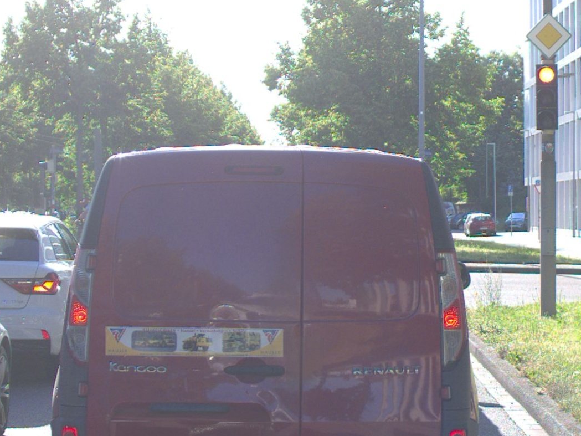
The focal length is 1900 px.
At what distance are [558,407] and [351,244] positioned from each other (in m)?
6.73

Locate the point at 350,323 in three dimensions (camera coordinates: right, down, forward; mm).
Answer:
(238, 411, 7458)

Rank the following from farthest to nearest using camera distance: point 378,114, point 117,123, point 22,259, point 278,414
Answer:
point 117,123
point 378,114
point 22,259
point 278,414

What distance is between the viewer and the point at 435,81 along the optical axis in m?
65.9

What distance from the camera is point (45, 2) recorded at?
69.8 meters

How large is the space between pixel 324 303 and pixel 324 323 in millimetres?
78

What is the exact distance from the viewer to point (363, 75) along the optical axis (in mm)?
65930

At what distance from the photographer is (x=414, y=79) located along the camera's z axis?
66.9 metres

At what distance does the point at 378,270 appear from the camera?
24.5 feet

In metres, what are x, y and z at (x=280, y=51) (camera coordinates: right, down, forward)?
(-0.37, -6.09, 70.17)

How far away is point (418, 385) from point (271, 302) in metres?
0.68

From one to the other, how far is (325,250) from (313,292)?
17 centimetres

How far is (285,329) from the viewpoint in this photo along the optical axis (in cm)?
748

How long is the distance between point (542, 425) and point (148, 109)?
56033mm

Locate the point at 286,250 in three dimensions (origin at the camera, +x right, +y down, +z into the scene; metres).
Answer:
(-0.02, 0.13, 7.50)

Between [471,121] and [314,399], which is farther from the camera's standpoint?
[471,121]

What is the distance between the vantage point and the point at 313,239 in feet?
24.6

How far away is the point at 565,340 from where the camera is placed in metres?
19.2

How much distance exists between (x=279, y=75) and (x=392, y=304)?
62828 millimetres

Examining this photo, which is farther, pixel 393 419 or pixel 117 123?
pixel 117 123

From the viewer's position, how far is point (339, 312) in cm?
749

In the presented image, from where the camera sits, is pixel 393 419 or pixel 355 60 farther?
pixel 355 60

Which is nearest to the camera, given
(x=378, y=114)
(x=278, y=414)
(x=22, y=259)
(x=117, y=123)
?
(x=278, y=414)
